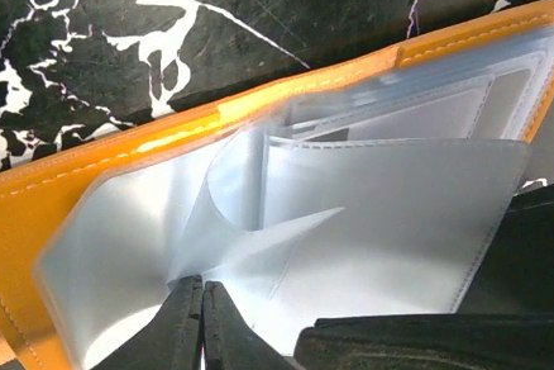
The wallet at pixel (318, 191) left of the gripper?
no
